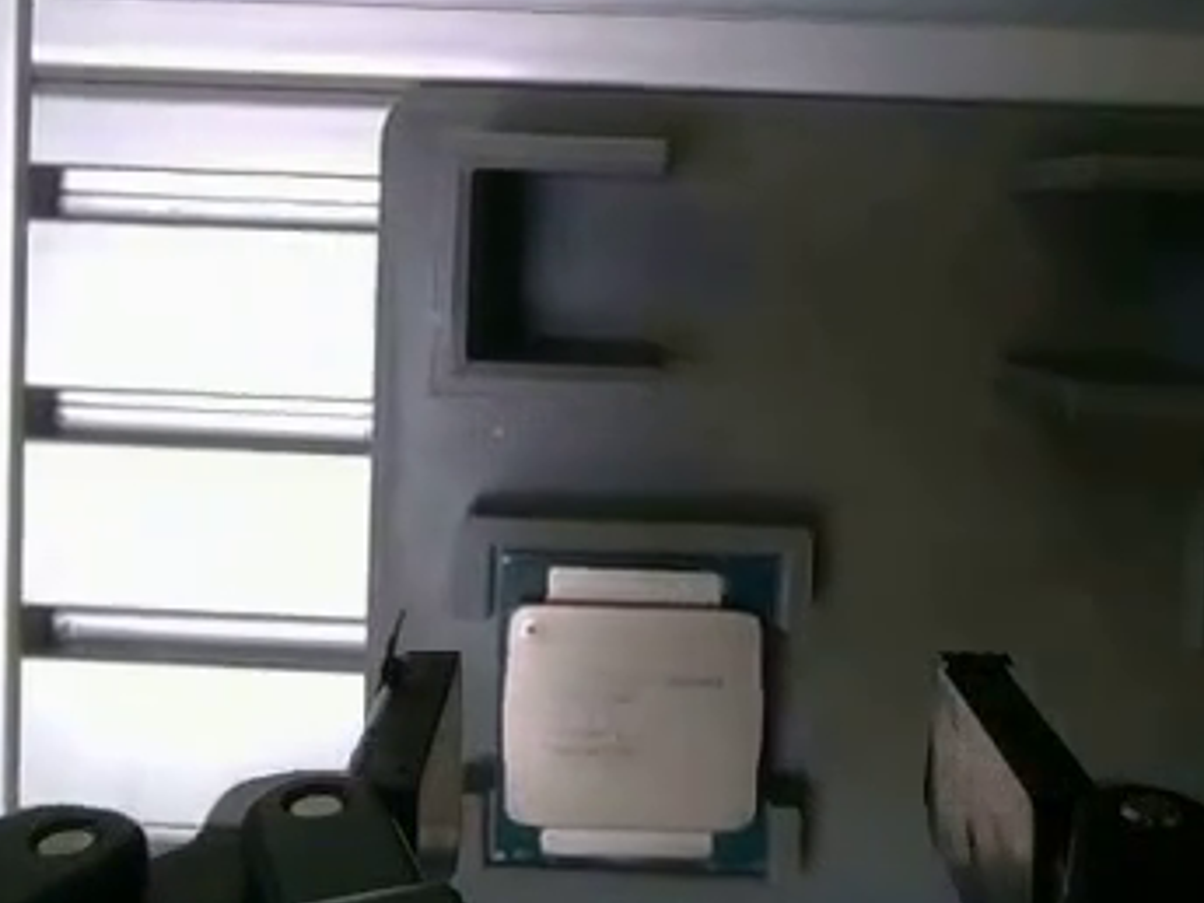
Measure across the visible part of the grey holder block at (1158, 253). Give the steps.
Physical size: about 3.8 cm
Opposite edges: (1151, 418), (1163, 160)
Apparent size = sqrt((1163 - 1151)^2 + (418 - 160)^2) = 258 px
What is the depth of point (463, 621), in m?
0.24
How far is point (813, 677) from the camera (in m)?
0.24
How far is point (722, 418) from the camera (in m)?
0.24
